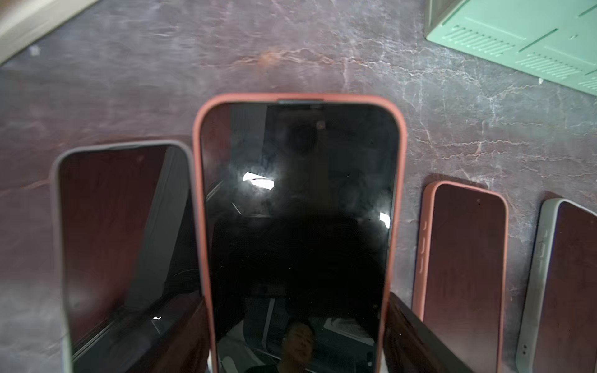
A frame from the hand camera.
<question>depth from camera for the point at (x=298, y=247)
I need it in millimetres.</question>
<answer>Approximately 80 mm.</answer>
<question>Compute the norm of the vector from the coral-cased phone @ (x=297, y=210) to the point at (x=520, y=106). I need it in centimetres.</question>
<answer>About 26.4 cm.</answer>
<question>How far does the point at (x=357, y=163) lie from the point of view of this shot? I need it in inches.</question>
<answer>Roughly 3.0 in from the viewpoint.</answer>
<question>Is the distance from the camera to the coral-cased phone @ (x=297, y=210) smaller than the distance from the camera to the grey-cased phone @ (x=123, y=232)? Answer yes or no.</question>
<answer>yes</answer>
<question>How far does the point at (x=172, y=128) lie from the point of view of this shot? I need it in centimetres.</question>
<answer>About 14.0 cm from the camera.</answer>
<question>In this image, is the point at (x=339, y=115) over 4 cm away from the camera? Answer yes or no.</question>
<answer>yes</answer>
